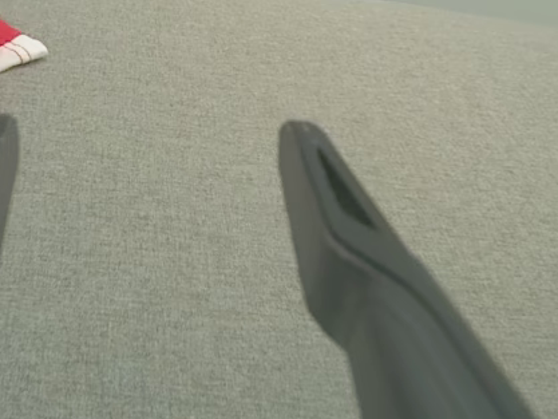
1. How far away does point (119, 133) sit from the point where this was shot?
Somewhere near 12.6 in.
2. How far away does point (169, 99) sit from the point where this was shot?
Somewhere near 13.8 in.
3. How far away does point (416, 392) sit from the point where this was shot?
Somewhere near 2.9 in.
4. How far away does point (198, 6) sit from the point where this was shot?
Somewhere near 17.7 in.
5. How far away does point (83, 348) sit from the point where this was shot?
Somewhere near 9.5 in.
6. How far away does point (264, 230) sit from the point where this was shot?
Somewhere near 11.9 in.
